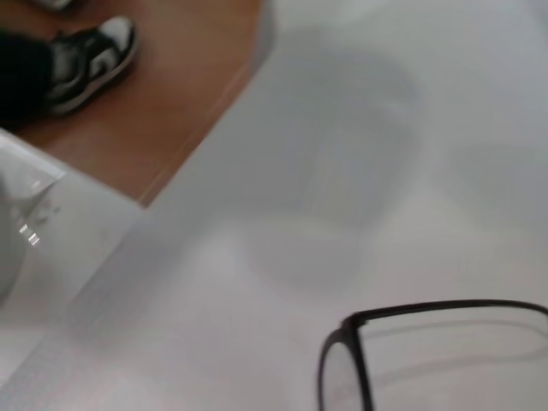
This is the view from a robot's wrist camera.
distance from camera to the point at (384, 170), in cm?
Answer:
30.0 centimetres.
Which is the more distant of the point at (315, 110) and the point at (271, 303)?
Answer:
The point at (315, 110).
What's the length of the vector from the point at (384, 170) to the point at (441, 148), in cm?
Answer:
4.2 centimetres.
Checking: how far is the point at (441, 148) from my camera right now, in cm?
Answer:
31.4 centimetres.
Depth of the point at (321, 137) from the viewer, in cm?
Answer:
29.8 centimetres.
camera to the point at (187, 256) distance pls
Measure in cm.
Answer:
25.1 centimetres.
